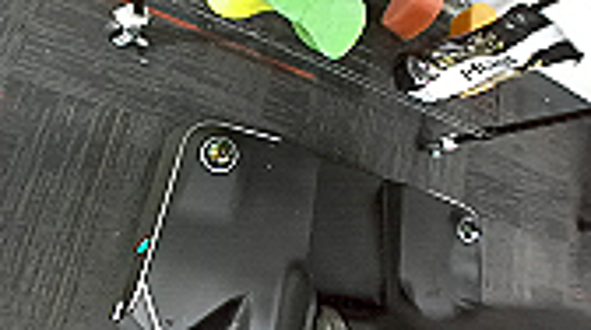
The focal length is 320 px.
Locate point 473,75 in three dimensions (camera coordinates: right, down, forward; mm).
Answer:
(365, -198, 631)

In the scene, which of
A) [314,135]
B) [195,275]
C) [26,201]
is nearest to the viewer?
[195,275]

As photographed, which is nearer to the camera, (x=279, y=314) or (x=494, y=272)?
(x=279, y=314)

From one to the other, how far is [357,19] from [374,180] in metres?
0.311

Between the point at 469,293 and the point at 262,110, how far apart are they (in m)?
0.610

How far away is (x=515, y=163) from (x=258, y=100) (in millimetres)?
1026

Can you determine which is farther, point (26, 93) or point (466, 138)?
point (466, 138)

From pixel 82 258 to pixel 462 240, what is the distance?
755 mm

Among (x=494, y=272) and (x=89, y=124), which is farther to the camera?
(x=494, y=272)

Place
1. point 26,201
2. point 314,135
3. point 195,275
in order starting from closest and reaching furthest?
point 195,275 < point 26,201 < point 314,135

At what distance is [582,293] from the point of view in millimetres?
1284

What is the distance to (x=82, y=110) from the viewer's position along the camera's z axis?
0.625 metres

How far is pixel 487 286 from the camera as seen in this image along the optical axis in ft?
3.493

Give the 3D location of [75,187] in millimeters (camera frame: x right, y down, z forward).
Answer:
(-416, 27, 606)

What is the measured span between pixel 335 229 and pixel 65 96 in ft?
1.912

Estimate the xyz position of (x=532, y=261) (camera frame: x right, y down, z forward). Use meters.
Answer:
(0.904, 0.330, 1.172)

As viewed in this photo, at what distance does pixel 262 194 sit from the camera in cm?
48.3

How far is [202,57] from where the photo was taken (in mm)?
740

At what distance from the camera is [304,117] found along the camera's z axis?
0.842 meters

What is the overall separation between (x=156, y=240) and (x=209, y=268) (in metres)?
0.078

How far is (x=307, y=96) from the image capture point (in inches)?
33.58

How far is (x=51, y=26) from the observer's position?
61.7cm

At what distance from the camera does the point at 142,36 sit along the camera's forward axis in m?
0.677
